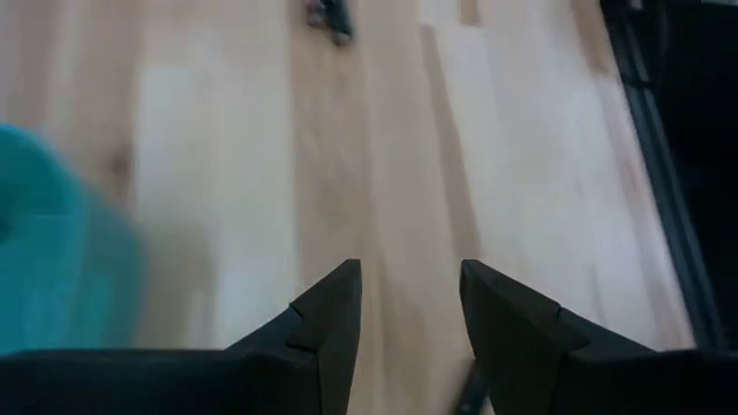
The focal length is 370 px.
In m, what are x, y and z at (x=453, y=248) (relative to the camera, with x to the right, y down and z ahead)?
(0.049, 0.022, 0.224)

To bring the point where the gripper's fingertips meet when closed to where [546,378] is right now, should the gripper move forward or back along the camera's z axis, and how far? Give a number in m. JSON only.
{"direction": "back", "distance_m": 0.050}

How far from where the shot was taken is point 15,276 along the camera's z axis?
0.176 meters

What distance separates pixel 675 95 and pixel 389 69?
0.707 feet

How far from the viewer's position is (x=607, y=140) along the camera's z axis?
0.258m

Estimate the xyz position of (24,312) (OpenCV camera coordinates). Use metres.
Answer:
(-0.165, 0.048, 0.176)

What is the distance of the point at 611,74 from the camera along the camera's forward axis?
27.0 centimetres

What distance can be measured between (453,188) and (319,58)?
11.8cm

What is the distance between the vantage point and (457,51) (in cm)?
25.4

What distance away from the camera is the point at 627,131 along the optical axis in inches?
10.31

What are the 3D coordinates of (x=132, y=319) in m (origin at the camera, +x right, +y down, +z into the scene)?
(-0.122, 0.055, 0.187)

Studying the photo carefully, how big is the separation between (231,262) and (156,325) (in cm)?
4.8

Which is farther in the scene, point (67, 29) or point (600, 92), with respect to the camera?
point (600, 92)

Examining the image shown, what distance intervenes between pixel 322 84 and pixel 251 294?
13.2 cm

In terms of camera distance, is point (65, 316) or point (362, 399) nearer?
point (65, 316)

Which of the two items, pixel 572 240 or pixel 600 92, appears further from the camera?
pixel 600 92

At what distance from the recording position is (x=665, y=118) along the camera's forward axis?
0.884ft

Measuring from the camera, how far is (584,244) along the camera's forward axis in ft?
0.782

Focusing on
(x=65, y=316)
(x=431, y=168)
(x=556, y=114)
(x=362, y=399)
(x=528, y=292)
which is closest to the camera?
(x=528, y=292)

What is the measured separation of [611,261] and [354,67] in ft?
0.679

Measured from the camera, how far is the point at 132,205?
20.1 centimetres

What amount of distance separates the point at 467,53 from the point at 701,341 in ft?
0.791

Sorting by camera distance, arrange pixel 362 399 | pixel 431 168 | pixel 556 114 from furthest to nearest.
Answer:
pixel 556 114, pixel 431 168, pixel 362 399

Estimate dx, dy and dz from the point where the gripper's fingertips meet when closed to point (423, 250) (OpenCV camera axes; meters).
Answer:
(0.020, 0.004, 0.112)

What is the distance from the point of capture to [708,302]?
243 millimetres

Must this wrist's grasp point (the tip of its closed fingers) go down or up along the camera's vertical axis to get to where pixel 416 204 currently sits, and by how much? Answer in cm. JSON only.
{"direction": "up", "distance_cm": 2.3}

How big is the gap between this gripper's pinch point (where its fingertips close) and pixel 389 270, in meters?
0.107
